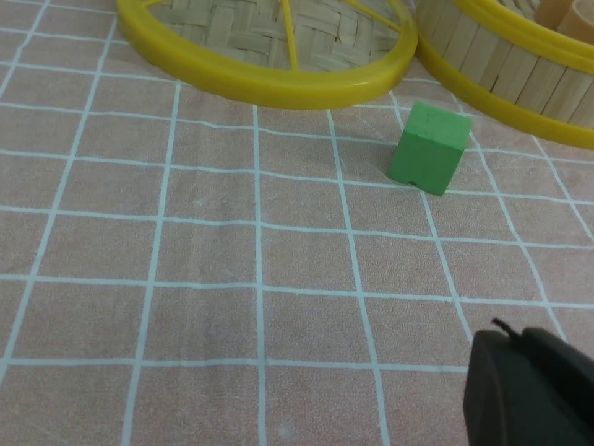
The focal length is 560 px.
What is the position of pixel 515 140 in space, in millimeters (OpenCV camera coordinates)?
(141, -53, 363)

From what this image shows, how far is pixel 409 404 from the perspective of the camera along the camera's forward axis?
8.63 inches

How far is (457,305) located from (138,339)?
14.2 centimetres

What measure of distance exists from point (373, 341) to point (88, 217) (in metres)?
0.139

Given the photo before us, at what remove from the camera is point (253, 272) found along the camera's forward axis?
250 millimetres

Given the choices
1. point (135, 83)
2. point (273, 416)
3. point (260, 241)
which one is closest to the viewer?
point (273, 416)

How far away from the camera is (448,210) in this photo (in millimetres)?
304

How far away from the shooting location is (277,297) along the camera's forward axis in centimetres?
24.3

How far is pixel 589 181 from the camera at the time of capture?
1.138 feet

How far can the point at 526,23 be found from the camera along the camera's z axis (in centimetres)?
33.9

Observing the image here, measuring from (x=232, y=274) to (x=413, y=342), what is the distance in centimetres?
8.4

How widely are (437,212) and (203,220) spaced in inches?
4.93

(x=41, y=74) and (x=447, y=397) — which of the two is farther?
(x=41, y=74)

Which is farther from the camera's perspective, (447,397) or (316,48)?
(316,48)

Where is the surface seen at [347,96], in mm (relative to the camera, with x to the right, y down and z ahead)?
(31, -79, 350)

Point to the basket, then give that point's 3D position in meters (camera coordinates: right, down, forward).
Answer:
[544, 93], at (0.156, -0.081, 0.355)

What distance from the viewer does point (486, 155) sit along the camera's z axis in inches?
13.64

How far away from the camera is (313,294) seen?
0.248 meters

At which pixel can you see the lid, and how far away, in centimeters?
[267,87], 32.7 centimeters
